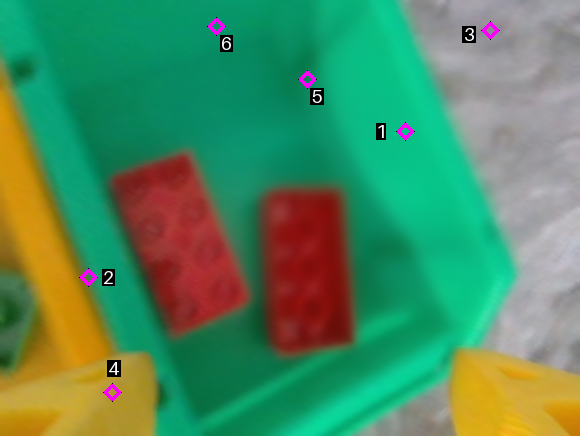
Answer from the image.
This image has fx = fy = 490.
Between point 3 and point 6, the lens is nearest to point 6.
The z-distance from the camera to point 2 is 12 centimeters.
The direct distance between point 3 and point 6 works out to 16 centimeters.
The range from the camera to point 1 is 17 centimeters.
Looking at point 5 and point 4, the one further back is point 5.
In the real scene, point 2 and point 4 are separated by 5 centimeters, point to point.
